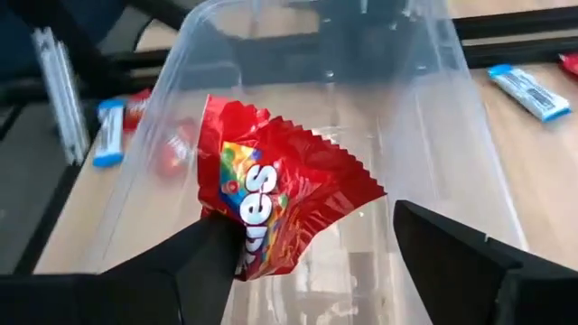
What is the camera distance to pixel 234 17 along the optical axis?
0.858 ft

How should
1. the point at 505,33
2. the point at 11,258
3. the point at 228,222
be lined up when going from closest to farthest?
the point at 228,222 < the point at 11,258 < the point at 505,33

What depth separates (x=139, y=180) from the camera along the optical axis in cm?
17.0

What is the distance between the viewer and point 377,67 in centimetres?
35.2

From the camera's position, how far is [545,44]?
1.153ft

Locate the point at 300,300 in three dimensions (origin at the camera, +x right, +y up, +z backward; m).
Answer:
(0.005, -0.118, -0.251)

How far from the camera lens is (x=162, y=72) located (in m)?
0.20

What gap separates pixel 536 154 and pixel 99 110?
0.52 metres

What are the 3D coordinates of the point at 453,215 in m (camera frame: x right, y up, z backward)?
(0.148, -0.049, -0.272)

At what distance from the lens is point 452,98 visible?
170mm

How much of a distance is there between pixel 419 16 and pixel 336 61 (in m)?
0.15

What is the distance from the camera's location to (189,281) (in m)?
0.06

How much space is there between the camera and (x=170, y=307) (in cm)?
5.7

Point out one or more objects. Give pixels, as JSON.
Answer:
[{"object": "red candy packet", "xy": [280, 212]}]

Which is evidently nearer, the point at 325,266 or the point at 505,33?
the point at 325,266

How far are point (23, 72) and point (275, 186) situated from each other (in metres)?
0.57

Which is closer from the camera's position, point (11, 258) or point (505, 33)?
point (11, 258)

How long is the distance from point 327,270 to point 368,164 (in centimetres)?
11.7
